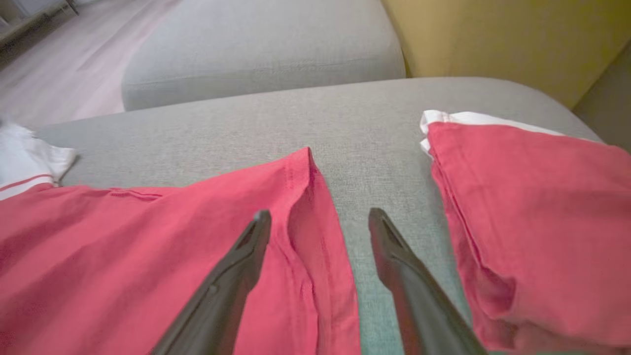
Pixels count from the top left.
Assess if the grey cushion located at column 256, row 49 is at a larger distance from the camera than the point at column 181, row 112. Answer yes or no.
Yes.
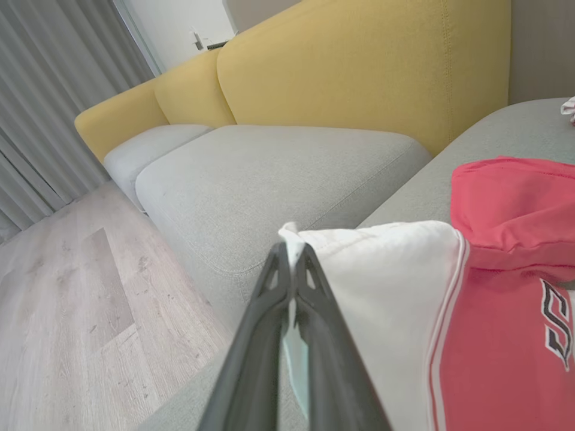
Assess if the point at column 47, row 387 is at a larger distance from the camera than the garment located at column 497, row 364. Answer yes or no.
Yes.
